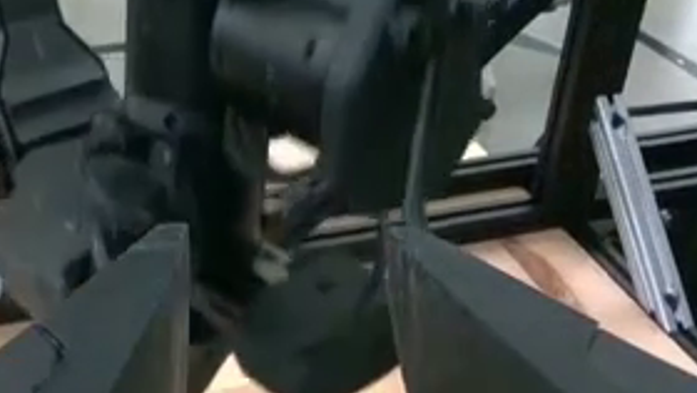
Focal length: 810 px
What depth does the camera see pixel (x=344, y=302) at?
28.3 cm
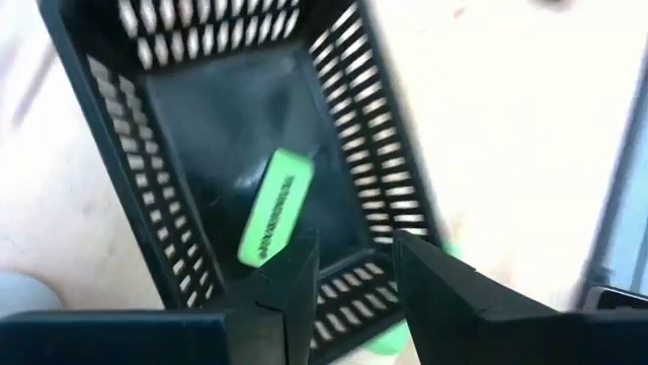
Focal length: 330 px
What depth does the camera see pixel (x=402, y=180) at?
15.1 cm
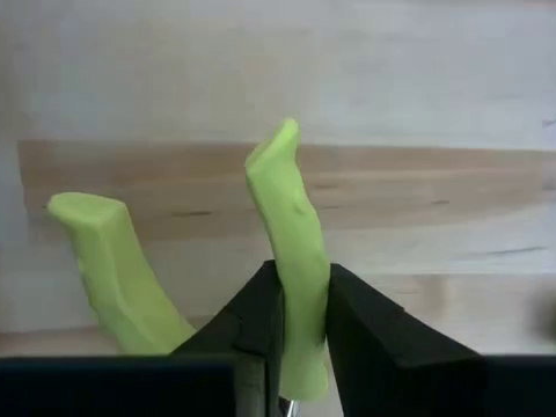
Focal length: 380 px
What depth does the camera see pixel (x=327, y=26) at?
11.5 cm
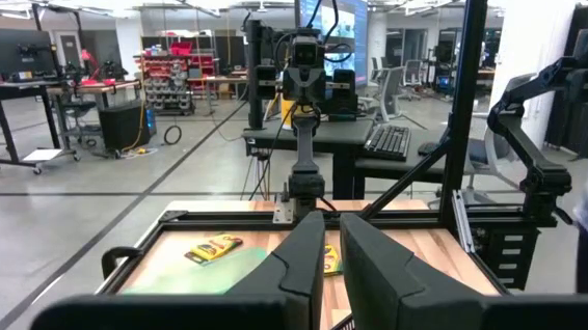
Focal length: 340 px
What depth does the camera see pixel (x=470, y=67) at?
58.4 cm
